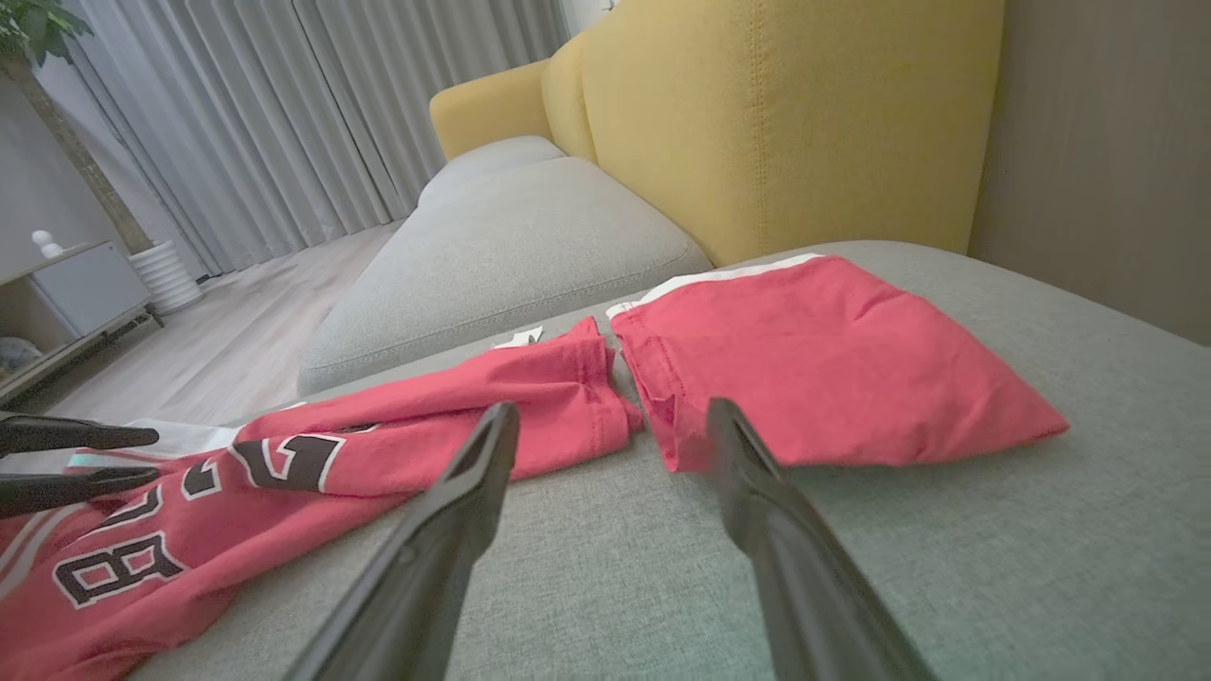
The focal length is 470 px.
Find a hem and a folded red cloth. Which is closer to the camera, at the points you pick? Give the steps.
Hem: pixel (597, 378), depth ≈ 25.5 cm
Folded red cloth: pixel (832, 359), depth ≈ 20.7 cm
Compare the depths: 20.7 < 25.5
Answer: folded red cloth
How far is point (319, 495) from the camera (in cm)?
22.4
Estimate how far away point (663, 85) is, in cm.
65.8
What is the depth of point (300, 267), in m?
2.768
